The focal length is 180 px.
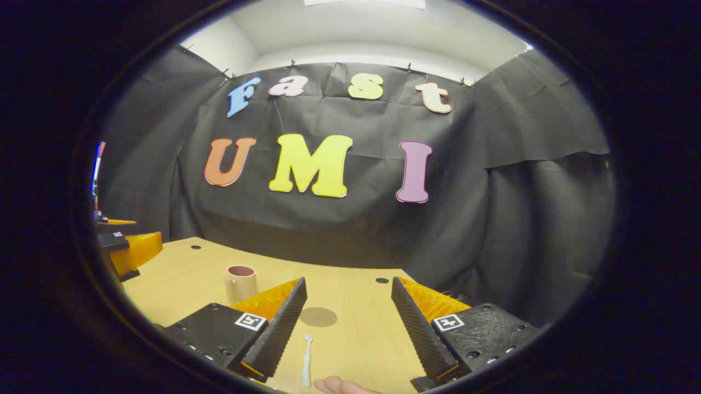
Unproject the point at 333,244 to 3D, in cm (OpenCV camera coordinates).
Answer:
(-8.5, 21.8, 76.2)

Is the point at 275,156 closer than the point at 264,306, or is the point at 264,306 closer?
the point at 264,306

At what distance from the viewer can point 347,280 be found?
0.616 m

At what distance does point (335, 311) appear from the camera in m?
0.390

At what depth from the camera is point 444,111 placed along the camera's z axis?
739 mm

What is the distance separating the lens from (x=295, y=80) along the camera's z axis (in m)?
0.788

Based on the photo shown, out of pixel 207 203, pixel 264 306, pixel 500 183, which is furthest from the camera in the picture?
pixel 207 203

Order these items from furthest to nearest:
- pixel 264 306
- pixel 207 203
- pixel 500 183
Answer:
pixel 207 203 → pixel 500 183 → pixel 264 306

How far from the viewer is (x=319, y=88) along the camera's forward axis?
2.624 ft

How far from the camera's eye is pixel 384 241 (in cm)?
75.7

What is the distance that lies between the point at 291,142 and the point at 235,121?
462 millimetres

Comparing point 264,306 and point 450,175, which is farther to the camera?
point 450,175

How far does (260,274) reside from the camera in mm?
544

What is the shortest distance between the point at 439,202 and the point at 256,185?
2.817ft

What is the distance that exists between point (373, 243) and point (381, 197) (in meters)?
0.235

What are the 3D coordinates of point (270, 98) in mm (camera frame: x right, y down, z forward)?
(-486, -692, 774)

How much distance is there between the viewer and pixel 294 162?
2.498 ft

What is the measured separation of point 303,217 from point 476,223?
80.2 cm

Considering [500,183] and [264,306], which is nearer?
[264,306]

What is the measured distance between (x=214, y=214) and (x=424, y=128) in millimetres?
1198

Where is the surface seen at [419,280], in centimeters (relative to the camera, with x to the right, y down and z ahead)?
(32.8, 44.1, 73.2)

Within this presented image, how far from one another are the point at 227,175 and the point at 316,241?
619 mm

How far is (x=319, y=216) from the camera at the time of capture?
29.54 inches
